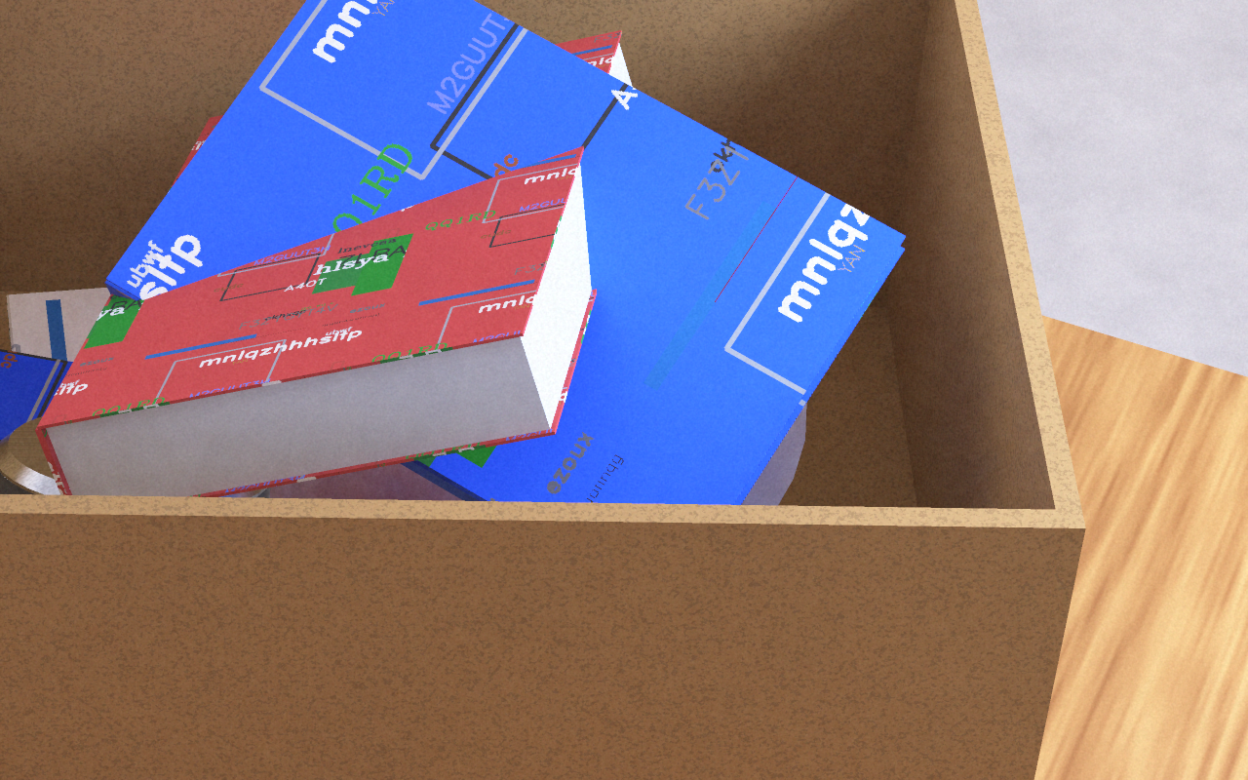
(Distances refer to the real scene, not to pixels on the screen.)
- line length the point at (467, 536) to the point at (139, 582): 9 cm.
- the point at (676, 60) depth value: 122 cm.
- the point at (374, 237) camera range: 106 cm.
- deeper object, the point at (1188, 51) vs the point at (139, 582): The point at (1188, 51).
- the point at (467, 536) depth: 96 cm.
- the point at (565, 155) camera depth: 108 cm.
